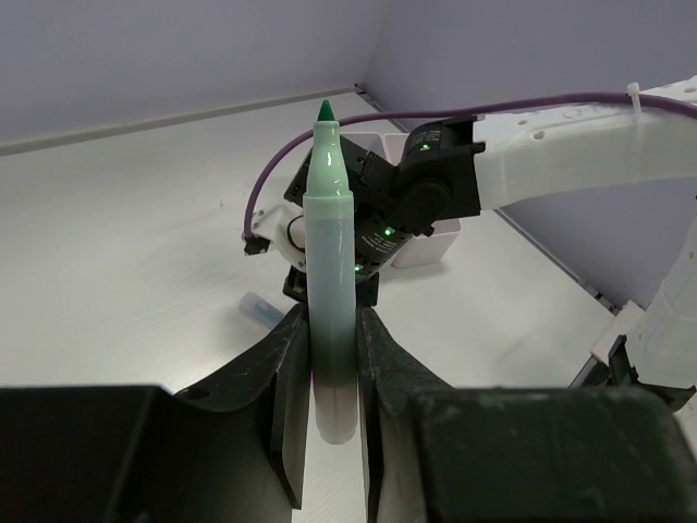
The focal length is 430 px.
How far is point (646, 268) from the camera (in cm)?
71.9
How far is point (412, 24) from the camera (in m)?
0.855
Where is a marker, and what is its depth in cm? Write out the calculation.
Position in the image: (328, 201)
Edges: (306, 272), (354, 271)
Apparent size = √((354 − 306)² + (272 − 271)²) = 48 px
True size ≈ 1.3 cm
Depth = focal length × true size ÷ apparent size = 430 × 1.3 ÷ 48 = 11.6 cm
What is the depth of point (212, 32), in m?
0.666
